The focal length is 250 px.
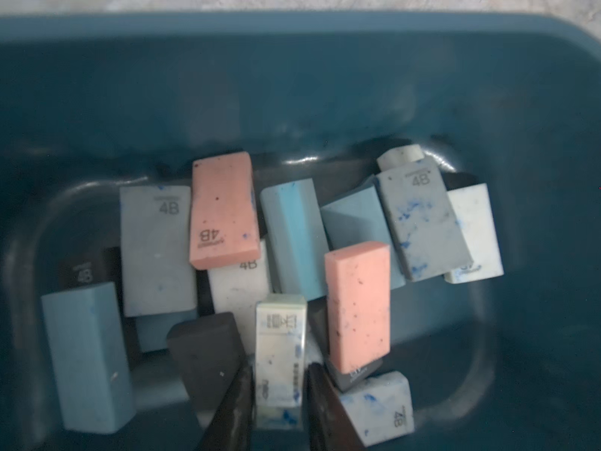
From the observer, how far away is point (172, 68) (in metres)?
0.06

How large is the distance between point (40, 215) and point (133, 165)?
0.04 metres

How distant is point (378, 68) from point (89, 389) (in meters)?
0.13

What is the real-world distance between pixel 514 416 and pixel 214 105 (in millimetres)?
181

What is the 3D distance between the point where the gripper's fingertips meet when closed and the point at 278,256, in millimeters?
40

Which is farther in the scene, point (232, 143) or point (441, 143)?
point (441, 143)

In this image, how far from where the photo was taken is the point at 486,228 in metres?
0.13

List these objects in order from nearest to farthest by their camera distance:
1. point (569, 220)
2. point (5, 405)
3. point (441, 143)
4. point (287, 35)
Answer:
point (287, 35), point (5, 405), point (569, 220), point (441, 143)

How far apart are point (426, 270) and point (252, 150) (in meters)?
0.09

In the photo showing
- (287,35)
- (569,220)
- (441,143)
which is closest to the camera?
(287,35)

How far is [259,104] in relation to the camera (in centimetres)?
8.4

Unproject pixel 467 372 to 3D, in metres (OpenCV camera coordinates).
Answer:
(0.090, 0.075, 0.144)

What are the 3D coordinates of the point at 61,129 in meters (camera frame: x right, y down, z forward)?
(-0.072, -0.027, 0.070)

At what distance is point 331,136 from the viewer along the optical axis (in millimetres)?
117

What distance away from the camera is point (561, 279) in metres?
0.12

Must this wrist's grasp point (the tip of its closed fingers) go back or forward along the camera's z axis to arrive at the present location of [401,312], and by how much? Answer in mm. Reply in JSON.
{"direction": "forward", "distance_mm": 42}

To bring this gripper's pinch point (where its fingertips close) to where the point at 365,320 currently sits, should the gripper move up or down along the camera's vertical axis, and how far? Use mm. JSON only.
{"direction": "up", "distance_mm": 18}

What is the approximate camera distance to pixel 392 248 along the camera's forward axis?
110 mm

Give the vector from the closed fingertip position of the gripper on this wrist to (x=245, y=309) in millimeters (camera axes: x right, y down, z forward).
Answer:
(-15, -20, 5)

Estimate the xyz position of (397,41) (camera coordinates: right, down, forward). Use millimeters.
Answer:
(26, -47, 72)

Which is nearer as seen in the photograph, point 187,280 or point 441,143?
point 187,280

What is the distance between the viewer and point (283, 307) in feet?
0.27

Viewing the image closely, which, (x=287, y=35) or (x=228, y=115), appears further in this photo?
(x=228, y=115)

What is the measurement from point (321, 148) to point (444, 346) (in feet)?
0.39

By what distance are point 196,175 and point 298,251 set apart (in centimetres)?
5.1

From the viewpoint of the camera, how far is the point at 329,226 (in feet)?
0.36

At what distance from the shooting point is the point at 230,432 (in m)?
0.06
